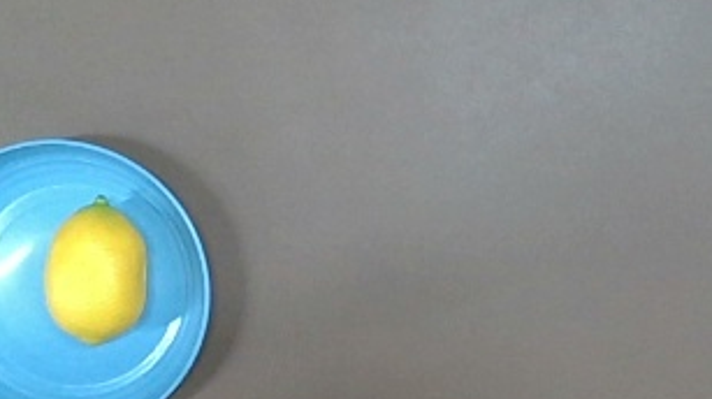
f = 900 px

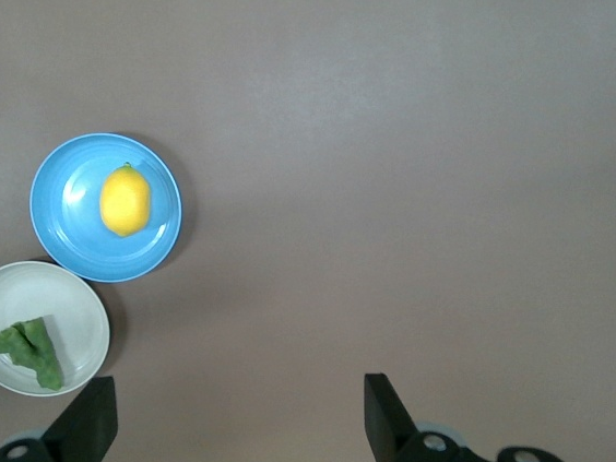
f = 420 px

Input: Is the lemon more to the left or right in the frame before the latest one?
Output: Left.
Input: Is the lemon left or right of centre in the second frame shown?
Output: Left.
